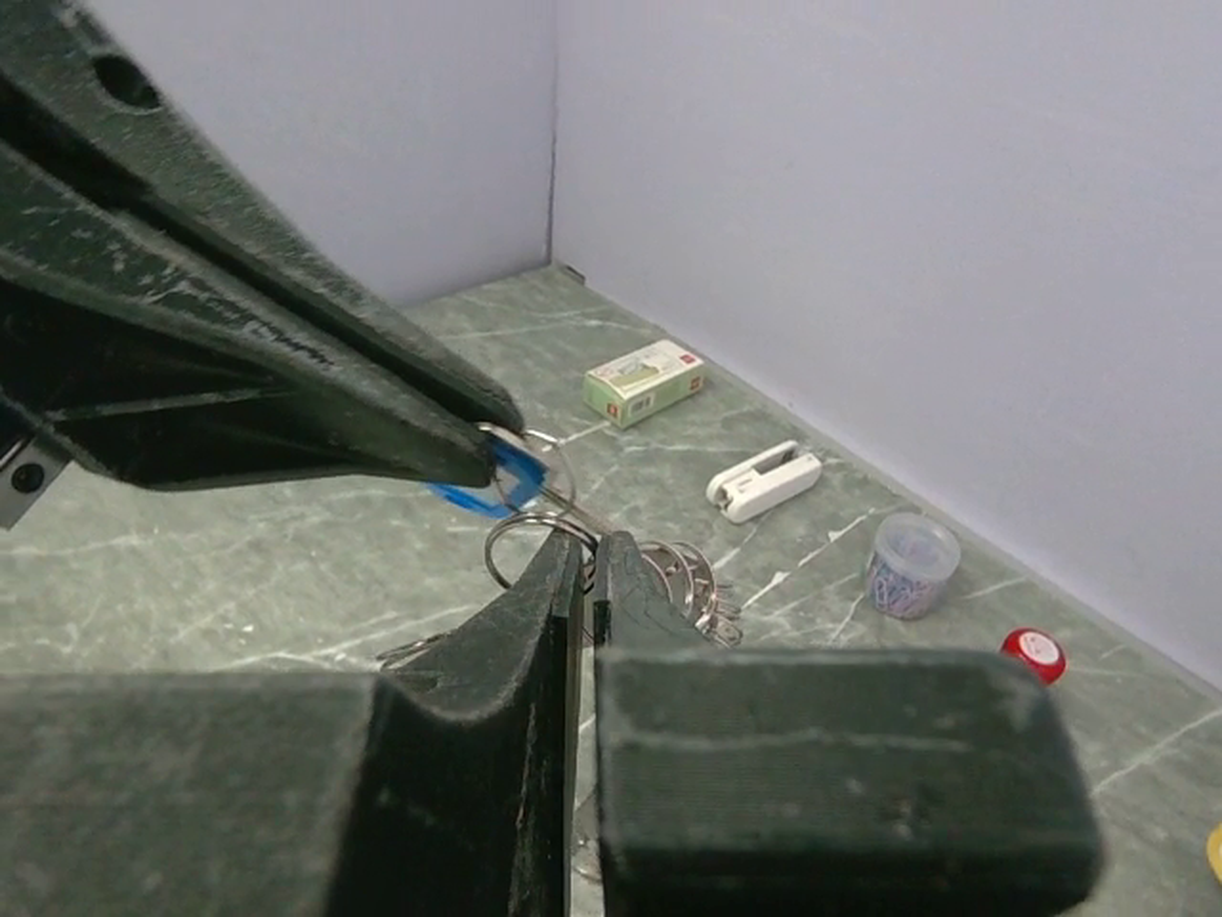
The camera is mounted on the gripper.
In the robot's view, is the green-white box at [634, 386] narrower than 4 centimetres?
No
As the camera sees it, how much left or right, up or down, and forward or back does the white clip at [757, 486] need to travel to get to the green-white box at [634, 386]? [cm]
left by 9.9; up by 8.8; forward by 7.5
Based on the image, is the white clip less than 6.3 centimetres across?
Yes
